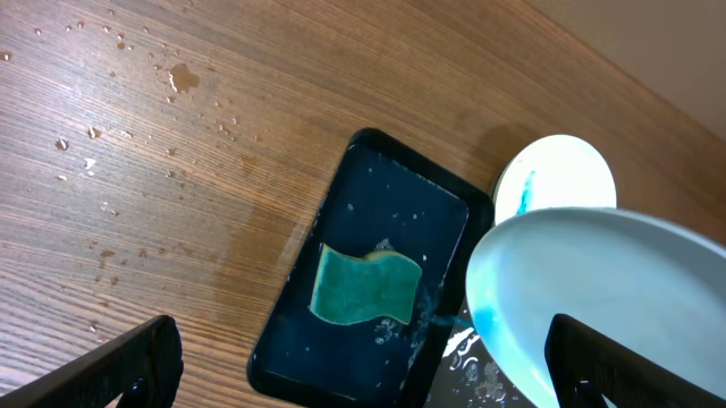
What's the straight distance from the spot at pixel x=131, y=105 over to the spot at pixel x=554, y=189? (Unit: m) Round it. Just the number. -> 0.48
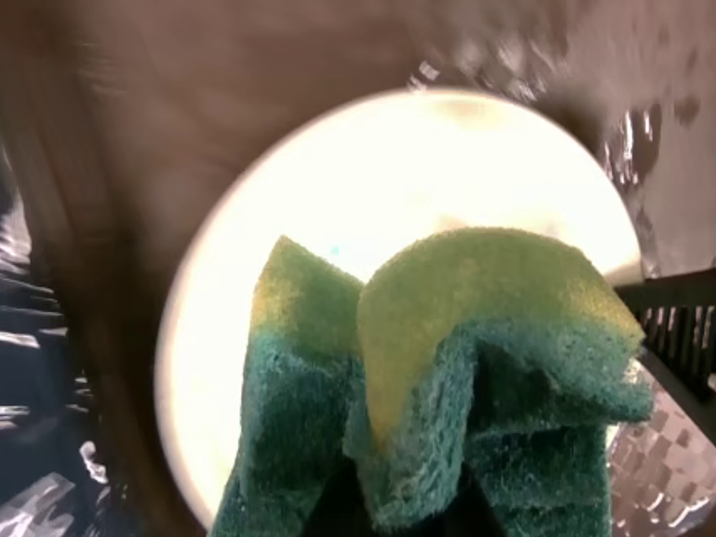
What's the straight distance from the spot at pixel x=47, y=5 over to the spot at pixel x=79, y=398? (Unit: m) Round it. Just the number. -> 0.12
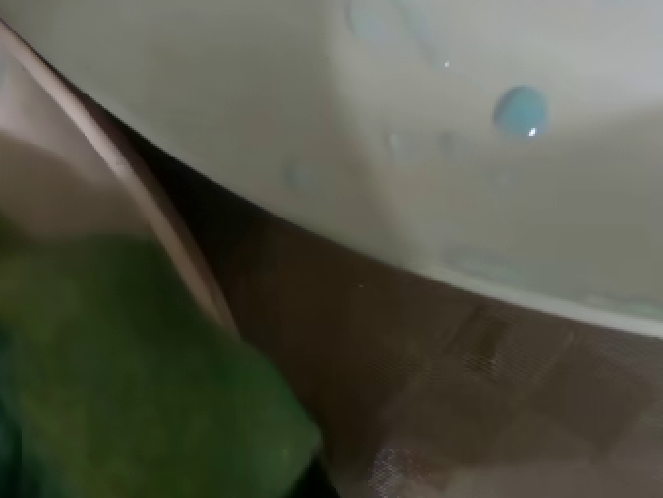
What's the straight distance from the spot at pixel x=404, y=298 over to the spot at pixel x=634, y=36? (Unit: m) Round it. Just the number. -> 0.04
